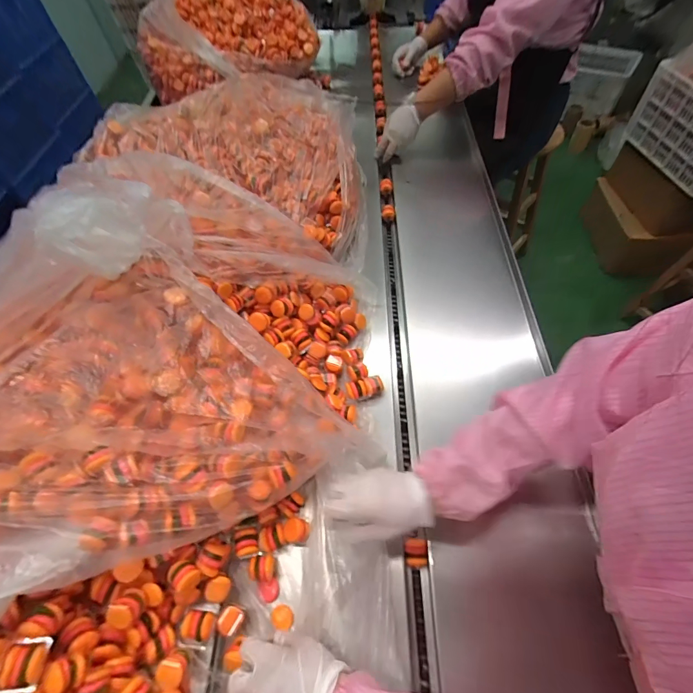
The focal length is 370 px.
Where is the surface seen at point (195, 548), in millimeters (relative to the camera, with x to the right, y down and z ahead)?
(-186, 250, 452)

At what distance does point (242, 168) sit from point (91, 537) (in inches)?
25.84

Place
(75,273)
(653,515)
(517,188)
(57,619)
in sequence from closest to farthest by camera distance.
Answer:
(653,515)
(57,619)
(75,273)
(517,188)

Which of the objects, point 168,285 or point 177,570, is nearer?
point 177,570

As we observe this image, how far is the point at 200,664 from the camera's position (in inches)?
16.84

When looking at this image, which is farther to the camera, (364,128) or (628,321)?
(628,321)

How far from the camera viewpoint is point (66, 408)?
1.342 feet

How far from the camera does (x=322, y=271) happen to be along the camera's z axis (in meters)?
0.652

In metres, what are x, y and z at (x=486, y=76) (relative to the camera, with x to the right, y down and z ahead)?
(0.347, -0.668, 0.906)

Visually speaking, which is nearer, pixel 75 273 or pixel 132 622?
pixel 132 622

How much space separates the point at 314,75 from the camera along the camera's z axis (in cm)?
115.3

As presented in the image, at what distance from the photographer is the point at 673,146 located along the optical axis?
136.8 centimetres

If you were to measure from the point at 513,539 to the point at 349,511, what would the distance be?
0.263 metres

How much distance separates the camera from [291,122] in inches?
29.38

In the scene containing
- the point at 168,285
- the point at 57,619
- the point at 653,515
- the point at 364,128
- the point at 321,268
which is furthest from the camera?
the point at 364,128

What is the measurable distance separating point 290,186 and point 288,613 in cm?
71.7

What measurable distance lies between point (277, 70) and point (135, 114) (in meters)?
0.419

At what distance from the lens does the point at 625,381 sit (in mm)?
323

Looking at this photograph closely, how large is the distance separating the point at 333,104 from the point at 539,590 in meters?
0.970

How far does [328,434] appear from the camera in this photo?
1.644ft

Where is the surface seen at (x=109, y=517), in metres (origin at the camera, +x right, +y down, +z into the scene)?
(-0.256, 0.184, 0.395)

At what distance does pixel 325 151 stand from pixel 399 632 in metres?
0.858

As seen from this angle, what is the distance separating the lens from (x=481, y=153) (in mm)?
1146
